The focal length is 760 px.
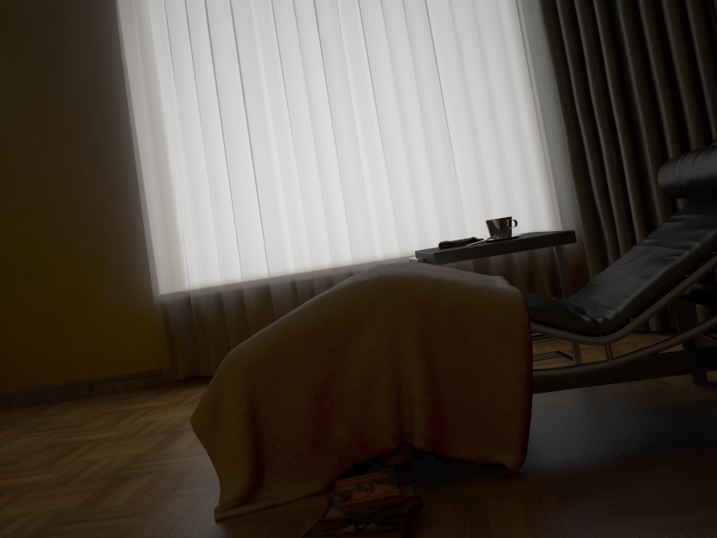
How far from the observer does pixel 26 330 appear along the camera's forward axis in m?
4.09

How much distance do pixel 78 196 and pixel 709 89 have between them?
10.1 feet

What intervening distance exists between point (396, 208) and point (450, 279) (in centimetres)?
181

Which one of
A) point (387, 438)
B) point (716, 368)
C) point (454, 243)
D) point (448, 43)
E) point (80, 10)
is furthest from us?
point (80, 10)

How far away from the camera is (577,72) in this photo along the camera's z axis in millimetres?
3448

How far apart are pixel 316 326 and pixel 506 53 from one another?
2.22 meters

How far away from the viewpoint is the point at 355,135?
376 cm

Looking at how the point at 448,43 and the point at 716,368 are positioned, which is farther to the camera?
the point at 448,43

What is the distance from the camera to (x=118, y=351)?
404cm

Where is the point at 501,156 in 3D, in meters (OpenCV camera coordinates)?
(0.69, -0.54, 3.68)

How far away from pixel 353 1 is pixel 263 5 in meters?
0.46

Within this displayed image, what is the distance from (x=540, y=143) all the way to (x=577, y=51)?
0.47 m

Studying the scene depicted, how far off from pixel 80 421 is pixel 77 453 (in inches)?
25.5

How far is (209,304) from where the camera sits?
12.7ft

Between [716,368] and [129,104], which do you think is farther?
[129,104]

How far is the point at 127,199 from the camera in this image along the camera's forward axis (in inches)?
157

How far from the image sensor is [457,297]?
1926mm

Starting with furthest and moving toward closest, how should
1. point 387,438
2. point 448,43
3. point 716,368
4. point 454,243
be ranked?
1. point 448,43
2. point 454,243
3. point 716,368
4. point 387,438

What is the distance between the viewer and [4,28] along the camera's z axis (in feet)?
13.1

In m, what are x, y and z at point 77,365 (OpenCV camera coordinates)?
(-1.49, 0.51, 4.07)

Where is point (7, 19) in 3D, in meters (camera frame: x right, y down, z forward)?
(-1.93, -1.36, 4.00)

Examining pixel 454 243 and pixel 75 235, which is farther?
pixel 75 235

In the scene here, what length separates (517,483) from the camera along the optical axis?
6.02 ft
